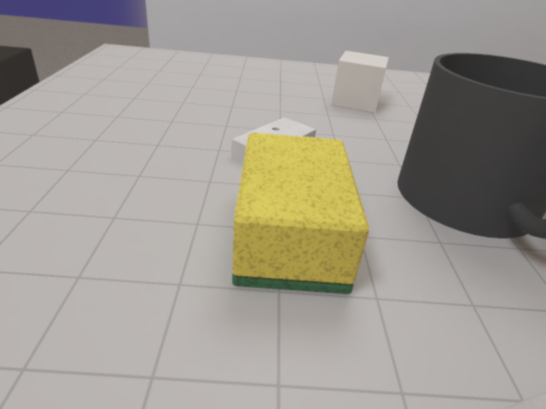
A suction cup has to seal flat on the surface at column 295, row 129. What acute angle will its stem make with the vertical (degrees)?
0

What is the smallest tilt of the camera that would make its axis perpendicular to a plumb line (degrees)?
34

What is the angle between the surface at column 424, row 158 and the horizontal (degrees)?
90

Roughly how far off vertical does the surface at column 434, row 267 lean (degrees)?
90

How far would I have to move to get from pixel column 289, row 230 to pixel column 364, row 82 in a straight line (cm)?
25.9

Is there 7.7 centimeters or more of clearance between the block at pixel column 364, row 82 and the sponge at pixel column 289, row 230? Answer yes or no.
yes

